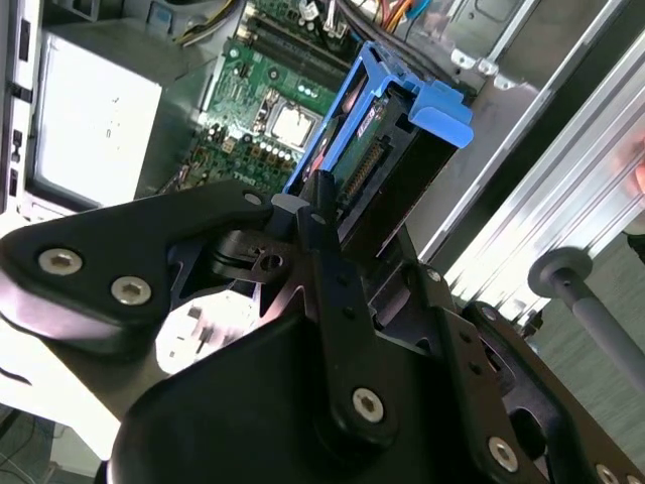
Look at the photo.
### Of the disk seen at (379, 152) and the surface at (91, 419), which is a longer way from the camera?
It would be the disk seen at (379, 152).

### Determine whether the surface at (555, 155) is located at a distance greater than 240 millimeters from the camera. True or false?
True

### Along the viewing direction, how far away is the surface at (360, 211)? [mm] Roughly is fine.
It's 139 millimeters away.

### Between the surface at (627, 408) and the disk seen at (379, 152), how far is it? [mm] Roughly is fine.
roughly 2495 millimeters

